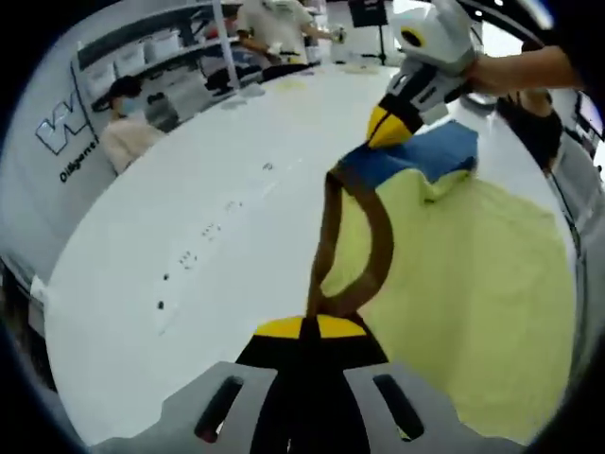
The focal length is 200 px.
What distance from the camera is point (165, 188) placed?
0.979 feet

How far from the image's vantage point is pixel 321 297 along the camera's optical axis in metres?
0.14

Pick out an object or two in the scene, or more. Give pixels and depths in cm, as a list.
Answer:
- garment (354, 227): 18.5 cm
- white table (189, 189): 28.0 cm
- yellow template (473, 284): 13.2 cm

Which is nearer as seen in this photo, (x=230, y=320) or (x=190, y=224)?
(x=230, y=320)

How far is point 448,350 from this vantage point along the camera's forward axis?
0.10 m

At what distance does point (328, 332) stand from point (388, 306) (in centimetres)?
7.3

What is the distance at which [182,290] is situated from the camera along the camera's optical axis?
0.17 metres

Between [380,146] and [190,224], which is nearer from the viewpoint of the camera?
[380,146]

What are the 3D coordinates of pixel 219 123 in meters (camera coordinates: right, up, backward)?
(-0.249, 0.294, -0.479)

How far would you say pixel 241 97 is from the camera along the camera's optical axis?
671 mm

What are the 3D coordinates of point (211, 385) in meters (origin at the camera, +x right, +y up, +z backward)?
(-0.032, -0.052, -0.045)

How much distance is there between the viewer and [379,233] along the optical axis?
0.17 m

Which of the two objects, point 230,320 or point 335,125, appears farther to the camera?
point 335,125

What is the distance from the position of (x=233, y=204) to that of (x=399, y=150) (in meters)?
0.23

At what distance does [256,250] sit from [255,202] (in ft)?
0.23

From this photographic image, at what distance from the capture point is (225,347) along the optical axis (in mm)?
132

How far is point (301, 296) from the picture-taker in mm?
157

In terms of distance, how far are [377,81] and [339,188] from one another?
0.79 metres
